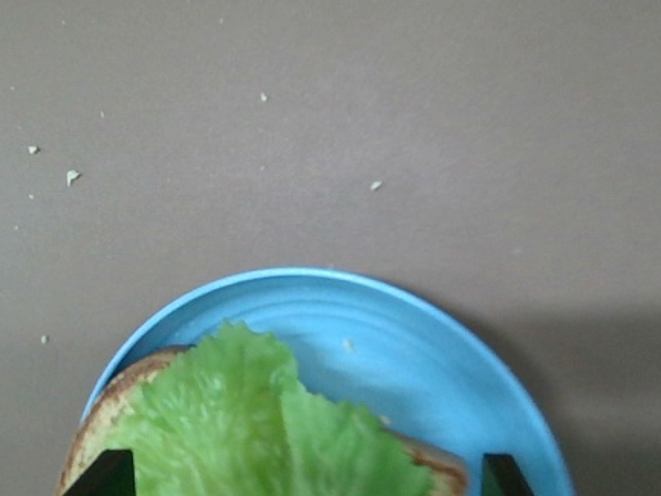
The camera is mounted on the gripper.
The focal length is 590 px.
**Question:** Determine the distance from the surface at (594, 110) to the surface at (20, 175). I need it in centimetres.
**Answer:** About 25.5 cm apart.

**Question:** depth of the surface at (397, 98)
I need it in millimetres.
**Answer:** Depth: 237 mm.

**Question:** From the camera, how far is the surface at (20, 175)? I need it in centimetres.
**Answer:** Roughly 28.5 cm from the viewpoint.

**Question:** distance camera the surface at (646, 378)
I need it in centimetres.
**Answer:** Looks like 21.1 cm.

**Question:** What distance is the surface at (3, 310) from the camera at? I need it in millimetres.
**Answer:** Its depth is about 287 mm.

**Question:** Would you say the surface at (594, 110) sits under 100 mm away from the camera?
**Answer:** no

